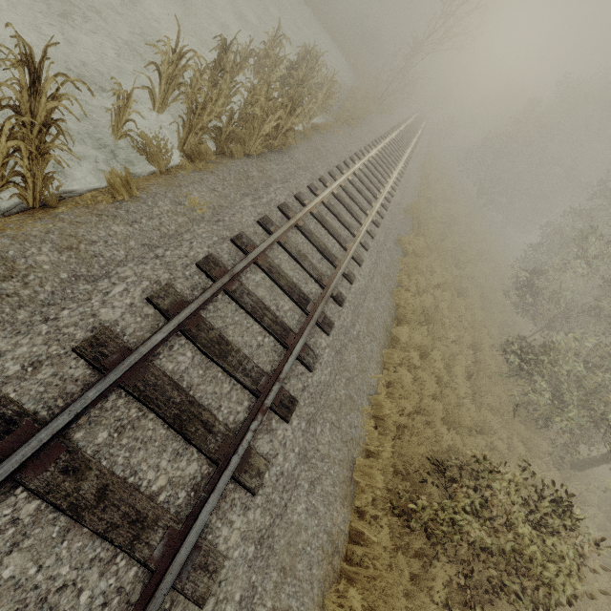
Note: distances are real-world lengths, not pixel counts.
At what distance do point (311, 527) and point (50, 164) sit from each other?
667 cm

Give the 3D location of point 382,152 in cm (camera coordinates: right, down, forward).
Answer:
(412, -821, 1638)

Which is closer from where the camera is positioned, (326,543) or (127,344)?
(127,344)

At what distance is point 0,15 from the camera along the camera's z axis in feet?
19.0

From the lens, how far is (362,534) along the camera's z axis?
4.66 metres

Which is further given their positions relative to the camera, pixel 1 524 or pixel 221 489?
pixel 221 489

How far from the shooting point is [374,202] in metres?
11.5

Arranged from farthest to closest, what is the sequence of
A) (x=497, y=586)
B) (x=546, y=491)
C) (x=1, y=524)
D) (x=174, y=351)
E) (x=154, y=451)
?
(x=546, y=491), (x=497, y=586), (x=174, y=351), (x=154, y=451), (x=1, y=524)

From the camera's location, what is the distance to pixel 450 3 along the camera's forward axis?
20531 mm

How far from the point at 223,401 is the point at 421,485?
4.50 meters

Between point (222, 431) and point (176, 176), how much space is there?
4850 mm

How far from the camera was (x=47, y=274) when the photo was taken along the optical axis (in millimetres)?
3412

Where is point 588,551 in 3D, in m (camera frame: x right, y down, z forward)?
(4.19, 3.64, 4.52)

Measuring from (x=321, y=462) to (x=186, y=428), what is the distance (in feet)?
7.01

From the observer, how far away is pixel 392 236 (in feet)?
37.5

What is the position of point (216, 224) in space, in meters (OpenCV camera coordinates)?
(-1.59, -1.44, 5.44)

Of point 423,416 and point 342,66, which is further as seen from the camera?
point 342,66

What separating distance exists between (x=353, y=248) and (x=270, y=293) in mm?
3340

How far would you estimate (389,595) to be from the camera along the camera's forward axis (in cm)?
439

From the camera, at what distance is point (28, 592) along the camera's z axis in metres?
2.19

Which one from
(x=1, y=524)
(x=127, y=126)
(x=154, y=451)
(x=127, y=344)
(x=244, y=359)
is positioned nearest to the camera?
(x=1, y=524)

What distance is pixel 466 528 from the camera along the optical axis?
15.0 feet

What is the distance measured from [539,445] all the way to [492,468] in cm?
787
